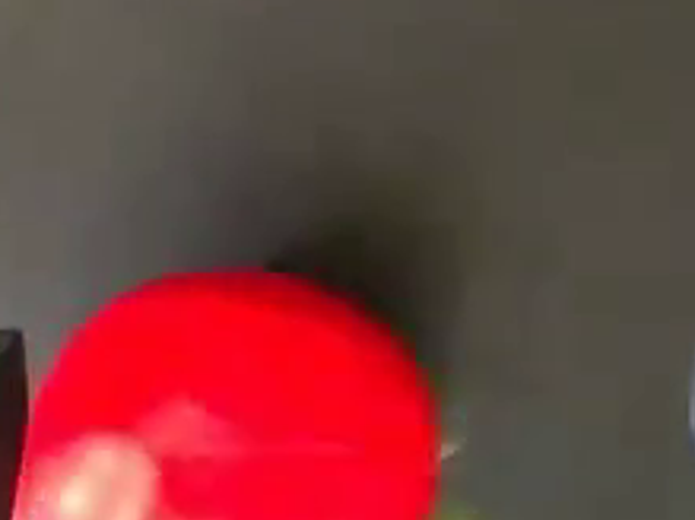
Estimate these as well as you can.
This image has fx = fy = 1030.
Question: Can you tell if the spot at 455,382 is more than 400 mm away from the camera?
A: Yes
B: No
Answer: B

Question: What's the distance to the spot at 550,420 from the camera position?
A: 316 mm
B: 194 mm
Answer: B

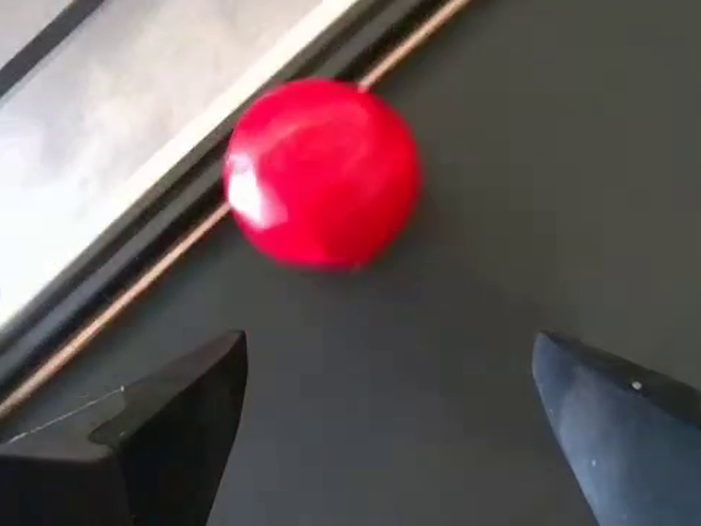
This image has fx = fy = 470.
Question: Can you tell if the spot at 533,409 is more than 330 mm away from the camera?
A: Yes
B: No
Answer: B

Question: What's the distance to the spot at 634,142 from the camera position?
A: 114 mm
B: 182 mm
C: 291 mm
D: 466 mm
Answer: B

